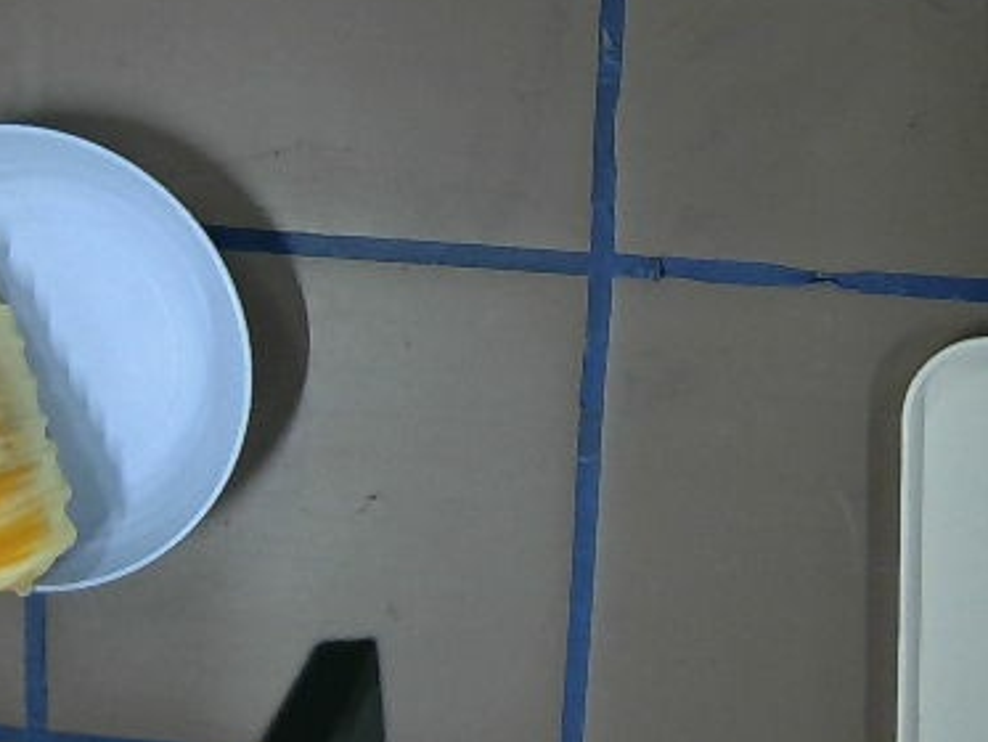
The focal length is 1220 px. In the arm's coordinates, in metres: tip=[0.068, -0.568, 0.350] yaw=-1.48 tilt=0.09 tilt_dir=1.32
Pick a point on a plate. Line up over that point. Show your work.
Plate: at (112, 279)
Where the gripper would land: (757, 299)
Error right in the picture ≈ -0.275 m
Error up in the picture ≈ 0.011 m
Picture right, in the arm's axes = (cos(yaw), sin(yaw)) = (cos(-1.48), sin(-1.48)) = (0.091, -0.996)
Picture up, in the arm's axes = (-sin(yaw), cos(yaw)) = (0.996, 0.091)
Move = error right × picture right + error up × picture up = -0.275 × (0.091, -0.996) + 0.011 × (0.996, 0.091) = (-0.014, 0.275) m
New position = tip + move = (0.068, -0.568) + (-0.014, 0.275) = (0.054, -0.293) m
Length of the move = √((-0.014)² + 0.275²) = 0.275 m
Lined up before the move (within 0.02 m)? 0.275 ≥ 0.02, so no
